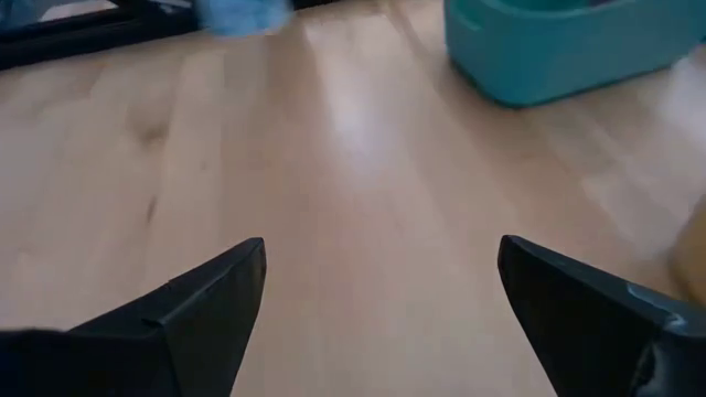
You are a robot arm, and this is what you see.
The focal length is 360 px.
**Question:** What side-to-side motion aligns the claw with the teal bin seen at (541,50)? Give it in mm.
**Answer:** With respect to the gripper tips, the lateral displacement of the teal bin seen at (541,50) is 113 mm to the right.

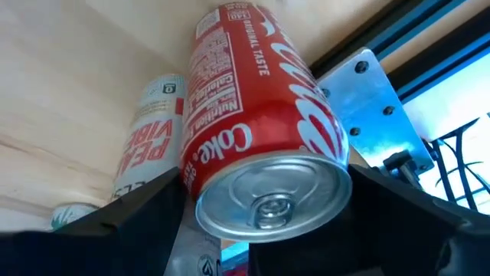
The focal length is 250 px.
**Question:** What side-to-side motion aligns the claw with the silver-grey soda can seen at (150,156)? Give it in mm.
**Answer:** With respect to the gripper tips, the lateral displacement of the silver-grey soda can seen at (150,156) is 61 mm to the left.

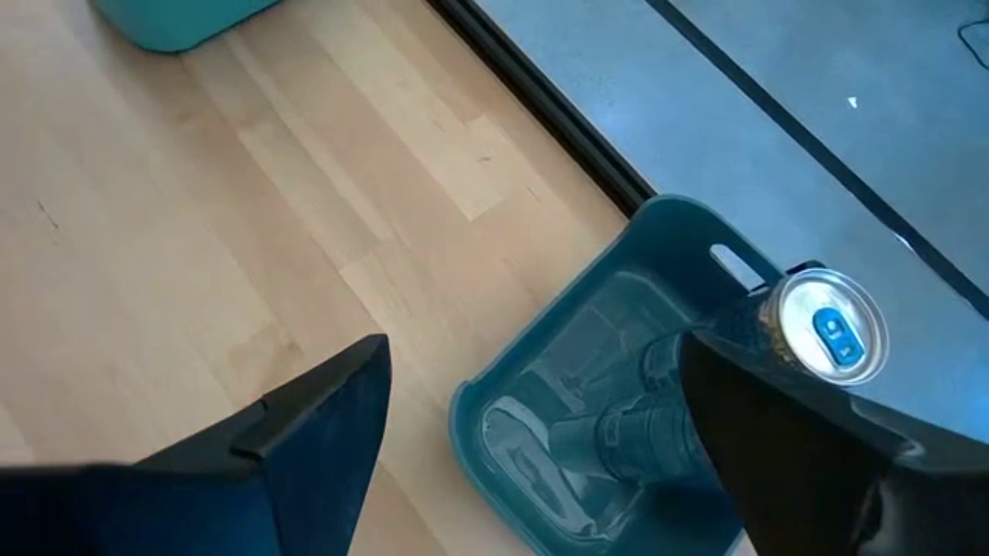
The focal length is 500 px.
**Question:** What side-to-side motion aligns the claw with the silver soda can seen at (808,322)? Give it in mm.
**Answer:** With respect to the gripper tips, the lateral displacement of the silver soda can seen at (808,322) is 123 mm to the right.

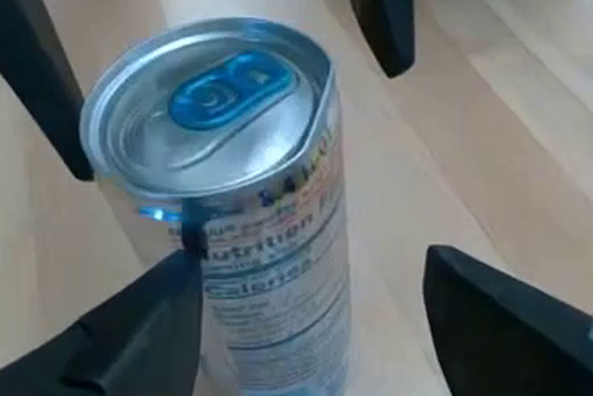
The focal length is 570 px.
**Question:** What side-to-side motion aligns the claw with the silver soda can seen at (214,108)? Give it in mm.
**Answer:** With respect to the gripper tips, the lateral displacement of the silver soda can seen at (214,108) is 21 mm to the left.

